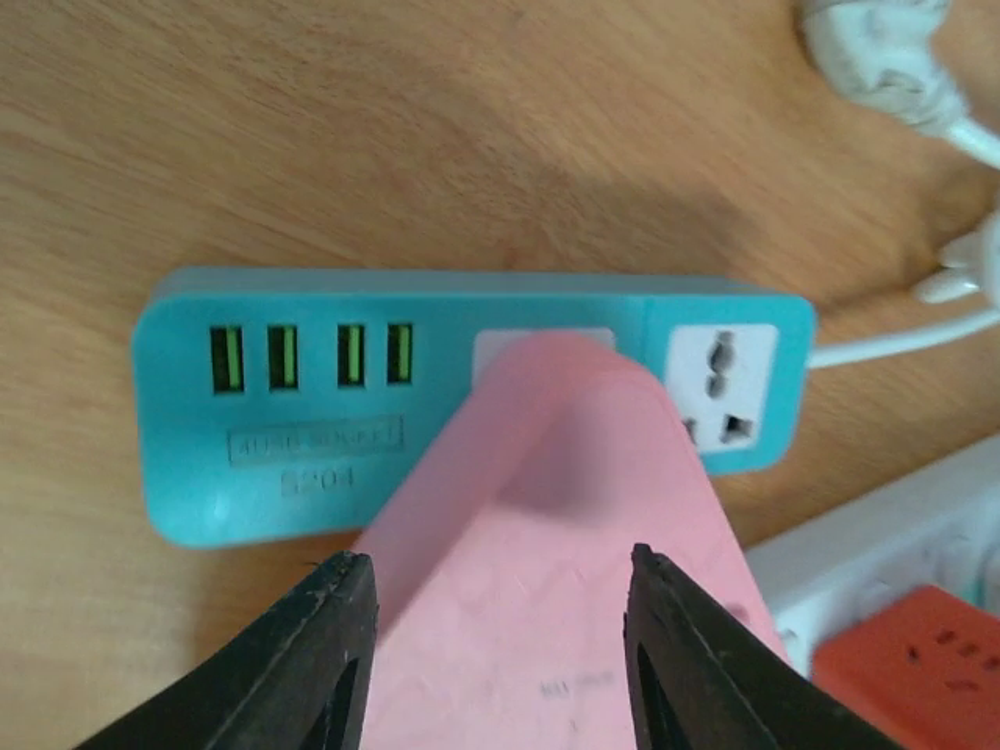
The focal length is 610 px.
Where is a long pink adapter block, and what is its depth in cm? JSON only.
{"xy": [564, 464], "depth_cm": 10.4}
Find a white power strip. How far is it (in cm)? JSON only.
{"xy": [838, 569], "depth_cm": 19.3}
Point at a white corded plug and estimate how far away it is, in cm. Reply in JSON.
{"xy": [869, 46], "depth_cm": 16.2}
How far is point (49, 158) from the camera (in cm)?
11.7
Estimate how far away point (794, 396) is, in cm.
16.7
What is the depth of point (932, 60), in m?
0.17
